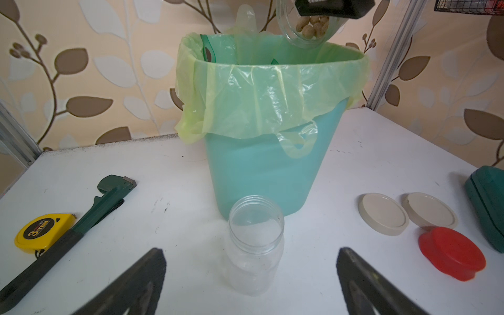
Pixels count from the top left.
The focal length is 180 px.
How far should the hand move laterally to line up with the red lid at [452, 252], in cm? In the left-right direction, the red lid at [452, 252] is displaced from the claw by 31.0 centimetres to the right.
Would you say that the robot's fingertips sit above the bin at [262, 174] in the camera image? No.
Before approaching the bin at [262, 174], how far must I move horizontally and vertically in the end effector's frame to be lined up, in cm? The in-plane displacement from the gripper axis to the bin at [262, 174] amounts to 1.4 centimetres to the right and 3.8 centimetres down.
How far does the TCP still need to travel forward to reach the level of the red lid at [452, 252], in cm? Counting only the direction the gripper points, the red lid at [452, 252] is ahead of the jaw tips by 11.5 centimetres.
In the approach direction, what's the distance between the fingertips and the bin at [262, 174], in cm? Projected onto the approach axis, the distance from the fingertips to the bin at [262, 174] comes to 13.9 centimetres.
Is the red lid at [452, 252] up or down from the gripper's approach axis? To aim directly at the red lid at [452, 252], the end effector must shift, in its own frame, down.
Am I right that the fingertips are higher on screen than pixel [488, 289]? Yes.
